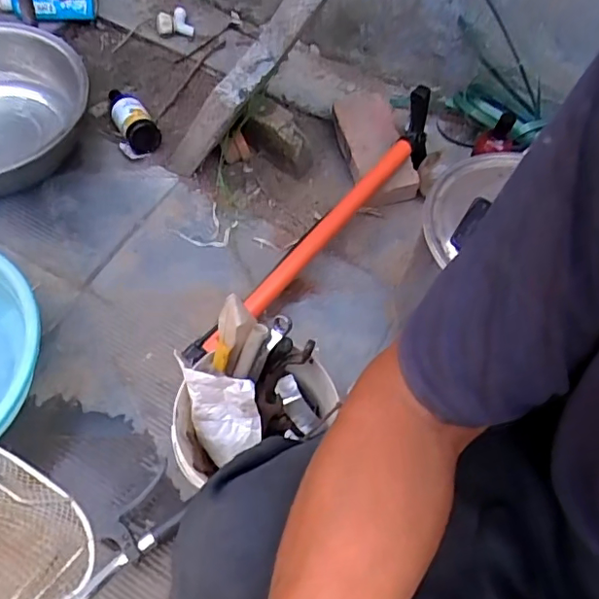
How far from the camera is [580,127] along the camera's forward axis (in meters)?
0.22

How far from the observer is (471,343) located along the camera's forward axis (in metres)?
0.28

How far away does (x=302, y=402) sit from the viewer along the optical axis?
78.5cm

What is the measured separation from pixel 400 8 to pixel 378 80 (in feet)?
0.50

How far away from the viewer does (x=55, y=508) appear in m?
0.44

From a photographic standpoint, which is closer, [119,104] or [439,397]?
[439,397]

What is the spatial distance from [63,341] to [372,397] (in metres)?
0.73

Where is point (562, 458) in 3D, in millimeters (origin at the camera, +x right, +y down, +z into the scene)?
(155, 94, 320)

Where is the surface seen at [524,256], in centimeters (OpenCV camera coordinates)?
(10.4, -2.0, 25.2)

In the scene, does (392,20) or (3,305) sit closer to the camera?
(3,305)

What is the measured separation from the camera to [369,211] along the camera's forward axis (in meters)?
1.03

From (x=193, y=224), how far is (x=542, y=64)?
680 mm

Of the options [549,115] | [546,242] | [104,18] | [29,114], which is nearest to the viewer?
[546,242]

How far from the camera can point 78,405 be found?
0.86 m

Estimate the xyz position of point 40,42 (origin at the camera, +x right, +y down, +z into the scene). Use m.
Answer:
(-0.482, -0.479, 1.013)

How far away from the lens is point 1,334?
2.868 feet

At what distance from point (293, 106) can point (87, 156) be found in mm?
437

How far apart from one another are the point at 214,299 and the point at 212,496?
0.64 metres

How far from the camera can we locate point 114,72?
115.7 cm

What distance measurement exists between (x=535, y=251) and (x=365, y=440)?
5.30 inches

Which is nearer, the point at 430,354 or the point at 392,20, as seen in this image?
the point at 430,354

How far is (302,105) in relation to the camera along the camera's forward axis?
1.17 m

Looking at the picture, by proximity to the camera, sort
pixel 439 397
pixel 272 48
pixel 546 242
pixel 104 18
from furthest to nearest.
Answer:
pixel 104 18
pixel 272 48
pixel 439 397
pixel 546 242
